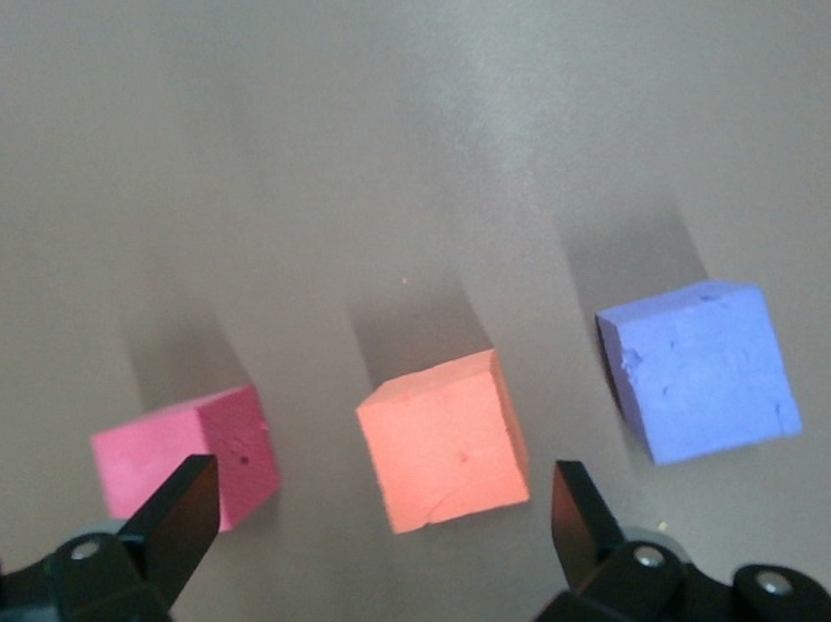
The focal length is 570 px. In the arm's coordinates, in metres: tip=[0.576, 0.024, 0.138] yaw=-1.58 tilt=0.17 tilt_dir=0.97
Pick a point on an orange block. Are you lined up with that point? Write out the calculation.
Orange block: pixel (444, 440)
Where the gripper would land: (427, 419)
Gap right in the picture ≈ 0.007 m
Gap up in the picture ≈ -0.009 m
Picture right, in the arm's axes = (cos(yaw), sin(yaw)) = (cos(-1.58), sin(-1.58)) = (-0.009, -1.000)
Picture up, in the arm's axes = (-sin(yaw), cos(yaw)) = (1.000, -0.009)
Move = gap right * picture right + gap up * picture up = 0.007 * (-0.009, -1.000) + (-0.009) * (1.000, -0.009) = (-0.009, -0.007) m
Goal = tip + move = (0.576, 0.024) + (-0.009, -0.007) = (0.567, 0.017) m
Distance to move = sqrt((-0.009)^2 + (-0.007)^2) = 0.011 m
Lined up (within 0.02 m)? 0.011 < 0.02, so yes
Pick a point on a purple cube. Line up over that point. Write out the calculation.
Purple cube: pixel (700, 370)
Where the gripper would land: (427, 419)
Gap right in the picture ≈ 0.113 m
Gap up in the picture ≈ 0.023 m
Picture right, in the arm's axes = (cos(yaw), sin(yaw)) = (cos(-1.58), sin(-1.58)) = (-0.009, -1.000)
Picture up, in the arm's axes = (-sin(yaw), cos(yaw)) = (1.000, -0.009)
Move = gap right * picture right + gap up * picture up = 0.113 * (-0.009, -1.000) + 0.023 * (1.000, -0.009) = (0.022, -0.113) m
Goal = tip + move = (0.576, 0.024) + (0.022, -0.113) = (0.598, -0.089) m
Distance to move = sqrt(0.022^2 + (-0.113)^2) = 0.115 m
Lined up to begin with (within 0.02 m)? 0.115 >= 0.02, so no
